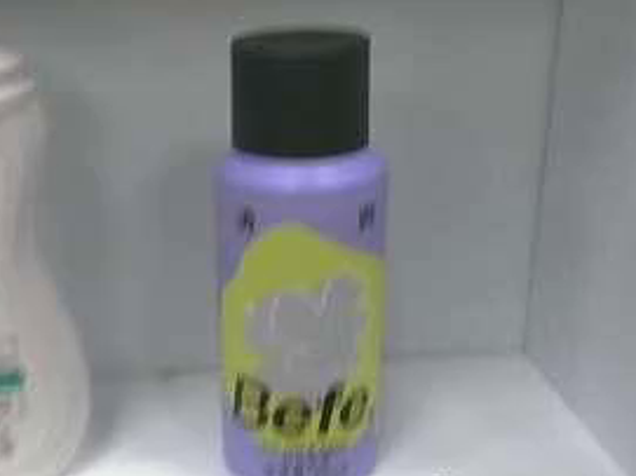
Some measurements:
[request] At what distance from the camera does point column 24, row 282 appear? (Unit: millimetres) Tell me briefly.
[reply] In camera coordinates, point column 24, row 282 has a depth of 231 mm.
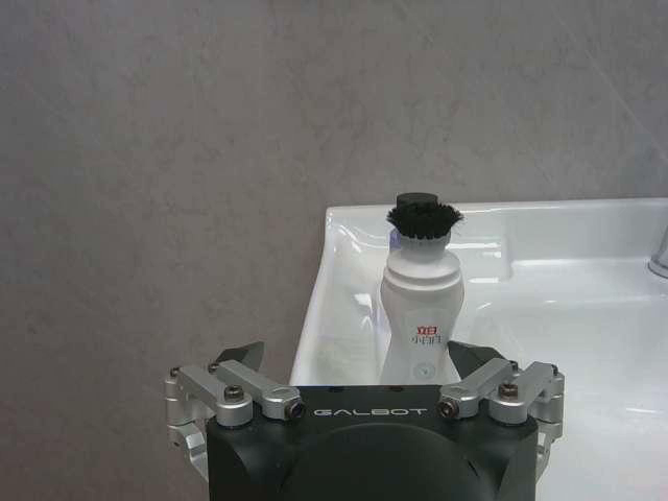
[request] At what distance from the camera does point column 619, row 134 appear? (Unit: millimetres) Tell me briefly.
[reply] In camera coordinates, point column 619, row 134 has a depth of 467 mm.
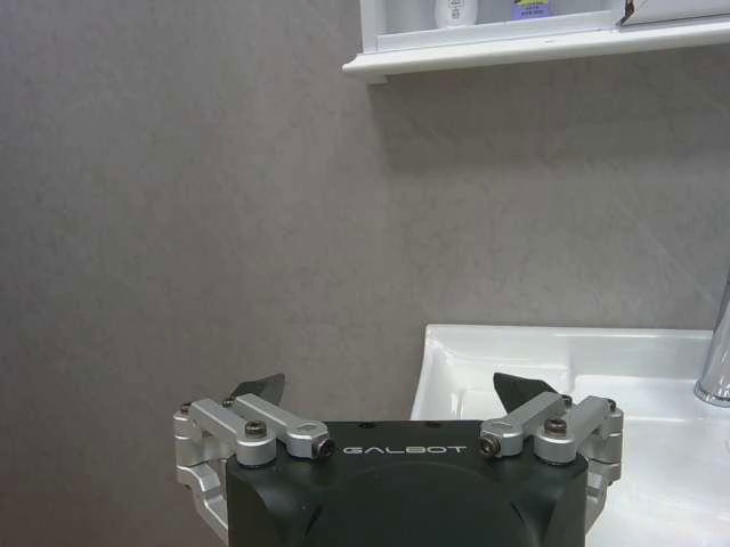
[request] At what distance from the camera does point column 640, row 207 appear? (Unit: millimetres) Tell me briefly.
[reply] In camera coordinates, point column 640, row 207 has a depth of 606 mm.
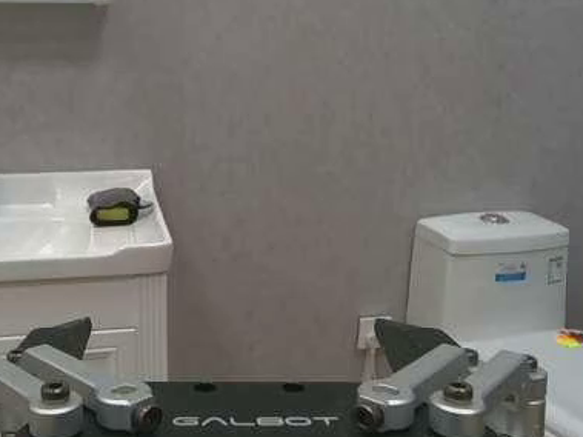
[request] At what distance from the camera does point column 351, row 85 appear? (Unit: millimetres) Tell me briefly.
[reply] In camera coordinates, point column 351, row 85 has a depth of 1457 mm.
